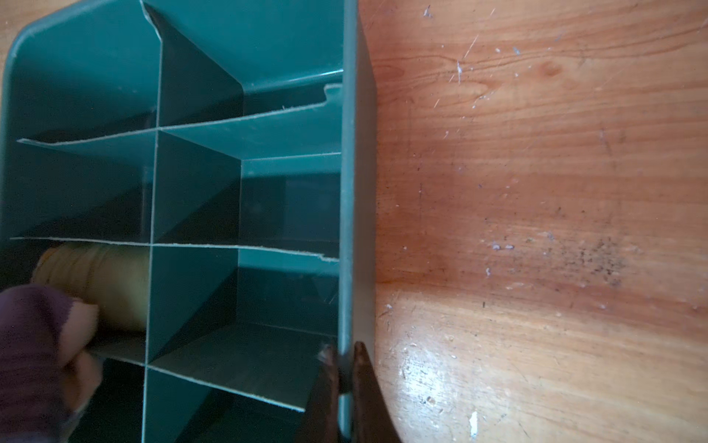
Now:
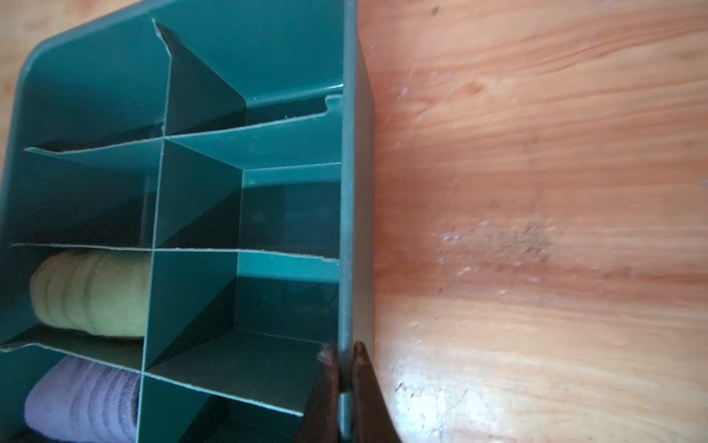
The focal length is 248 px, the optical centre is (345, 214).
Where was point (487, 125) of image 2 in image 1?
[561, 117]
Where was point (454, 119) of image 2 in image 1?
[520, 107]
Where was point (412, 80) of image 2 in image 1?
[470, 57]
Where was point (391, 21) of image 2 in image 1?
out of view
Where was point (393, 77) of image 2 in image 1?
[447, 51]
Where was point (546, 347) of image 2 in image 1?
[605, 382]
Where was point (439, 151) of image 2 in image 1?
[496, 145]
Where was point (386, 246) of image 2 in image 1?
[423, 249]
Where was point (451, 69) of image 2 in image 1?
[521, 45]
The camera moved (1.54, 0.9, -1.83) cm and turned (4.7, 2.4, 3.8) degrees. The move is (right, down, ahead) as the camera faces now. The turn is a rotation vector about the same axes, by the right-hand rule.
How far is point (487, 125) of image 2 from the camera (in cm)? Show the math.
In image 1: (561, 117)
Lens distortion: small
With the camera's turn undone = (561, 117) rotated by (-4.7, -2.4, -3.8) degrees = (532, 130)
Shift in x = 532 - 487 = 45 px
Pixels from centre = 532 - 345 = 187 px
Depth = (focal length · move right - pixels from centre · move ahead) / shift = (248 · 1.54 - 187 · (-1.83)) / 45 = (381.92 - (-342.21)) / 45 = 724.13 / 45 = 16.1 cm
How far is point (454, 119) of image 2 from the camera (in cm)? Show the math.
In image 1: (520, 107)
Lens distortion: small
With the camera's turn undone = (520, 107) rotated by (-4.7, -2.4, -3.8) degrees = (493, 123)
Shift in x = 493 - 454 = 39 px
Pixels from centre = 493 - 345 = 148 px
Depth = (focal length · move right - pixels from centre · move ahead) / shift = (248 · 1.54 - 148 · (-1.83)) / 39 = (381.92 - (-270.84)) / 39 = 652.76 / 39 = 16.7 cm
